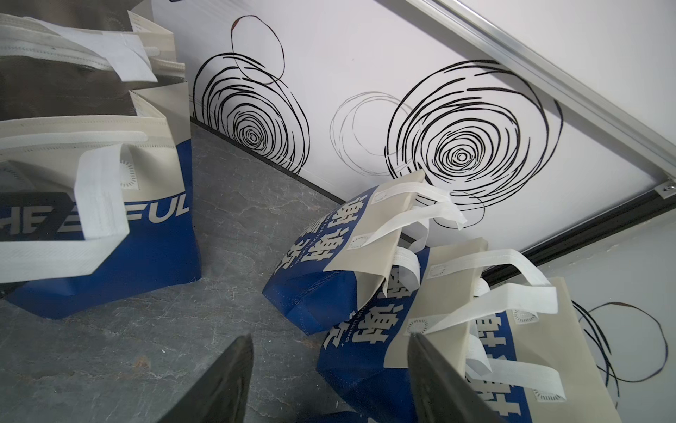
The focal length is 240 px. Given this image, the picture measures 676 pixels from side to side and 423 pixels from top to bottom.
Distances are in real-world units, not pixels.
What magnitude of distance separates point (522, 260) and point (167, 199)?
1.264 ft

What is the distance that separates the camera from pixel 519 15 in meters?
0.339

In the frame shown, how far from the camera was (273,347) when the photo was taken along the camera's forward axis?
0.393 metres

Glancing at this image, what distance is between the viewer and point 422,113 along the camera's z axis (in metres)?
0.476

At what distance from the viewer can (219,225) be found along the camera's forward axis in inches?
18.65

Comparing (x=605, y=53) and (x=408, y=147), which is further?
(x=408, y=147)

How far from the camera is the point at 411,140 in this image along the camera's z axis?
520 mm

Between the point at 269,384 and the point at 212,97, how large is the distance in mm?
586

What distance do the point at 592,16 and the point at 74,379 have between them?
0.808 metres

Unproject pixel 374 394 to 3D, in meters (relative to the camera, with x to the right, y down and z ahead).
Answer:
(0.060, 0.240, 0.330)

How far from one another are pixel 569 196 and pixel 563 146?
0.393 feet

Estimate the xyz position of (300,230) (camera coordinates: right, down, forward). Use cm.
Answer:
(-7.0, 4.2, 53.8)

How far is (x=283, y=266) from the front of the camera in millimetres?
389

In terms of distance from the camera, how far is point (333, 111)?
0.525 meters

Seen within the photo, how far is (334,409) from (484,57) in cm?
58.7

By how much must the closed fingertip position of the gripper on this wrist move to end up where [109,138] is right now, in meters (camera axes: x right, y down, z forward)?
(-0.178, -0.105, 0.094)

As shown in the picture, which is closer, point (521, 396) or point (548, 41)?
point (521, 396)

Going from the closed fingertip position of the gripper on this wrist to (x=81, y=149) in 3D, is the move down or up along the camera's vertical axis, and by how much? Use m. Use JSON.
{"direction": "up", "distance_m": 0.095}

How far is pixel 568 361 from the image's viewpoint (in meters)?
0.283

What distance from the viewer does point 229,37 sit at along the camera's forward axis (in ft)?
1.595

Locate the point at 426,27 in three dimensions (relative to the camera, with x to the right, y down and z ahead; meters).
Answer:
(0.157, -0.278, 0.385)

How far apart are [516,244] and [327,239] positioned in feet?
1.788

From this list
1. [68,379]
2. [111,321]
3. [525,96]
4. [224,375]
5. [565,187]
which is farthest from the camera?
[565,187]

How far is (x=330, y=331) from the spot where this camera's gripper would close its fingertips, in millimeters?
335

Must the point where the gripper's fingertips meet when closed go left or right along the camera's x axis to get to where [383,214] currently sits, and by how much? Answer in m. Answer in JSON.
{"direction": "right", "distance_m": 0.068}

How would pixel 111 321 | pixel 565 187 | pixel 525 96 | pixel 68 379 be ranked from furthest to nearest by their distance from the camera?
1. pixel 565 187
2. pixel 525 96
3. pixel 111 321
4. pixel 68 379
